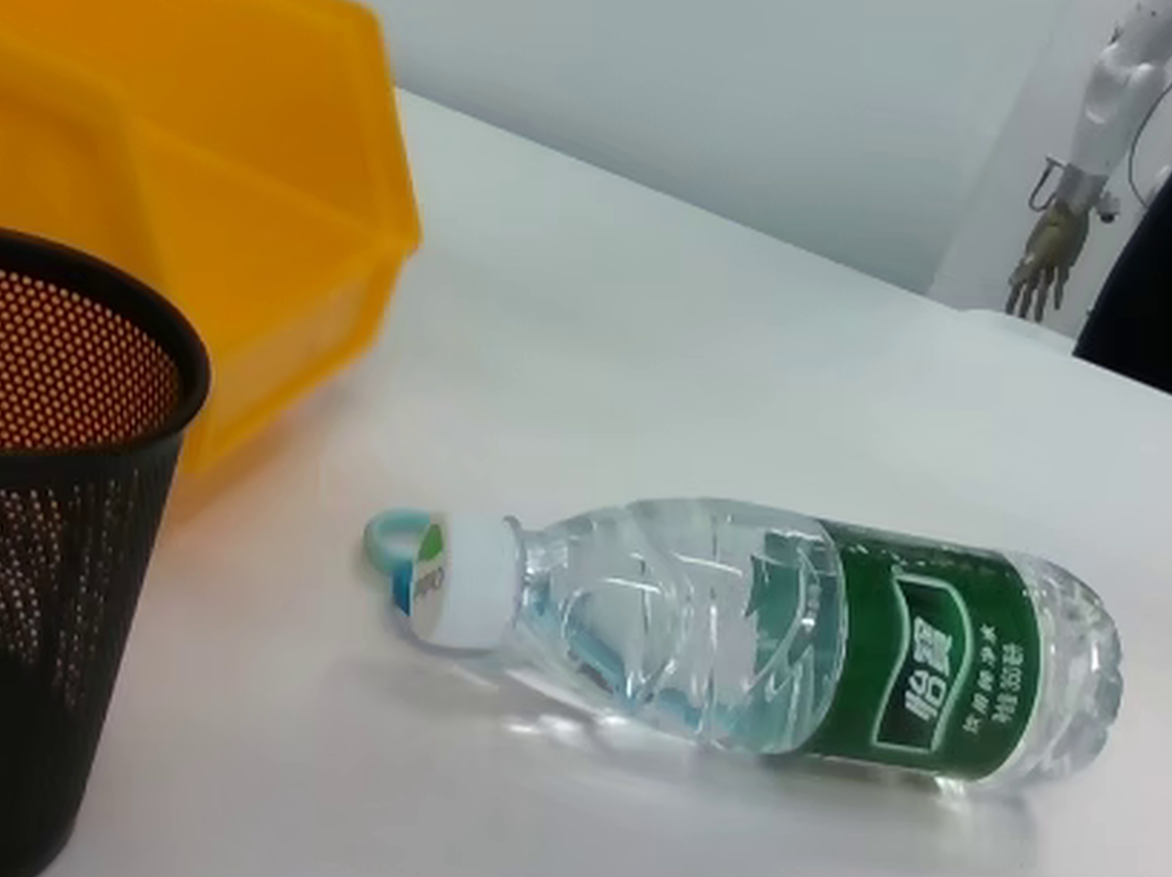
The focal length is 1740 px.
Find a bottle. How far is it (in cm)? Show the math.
Position in the image: (723, 623)
Opposite edges: (413, 564), (1119, 699)
Span in pixels = √((1119 − 413)² + (699 − 564)²) = 719 px
Real span ≈ 18.0 cm
Distance = focal length × real span ÷ span in pixels = 1740 × 18.0 ÷ 719 = 43.6 cm
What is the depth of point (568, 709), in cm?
43.9
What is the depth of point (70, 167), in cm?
40.2
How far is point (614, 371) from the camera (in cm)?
63.1
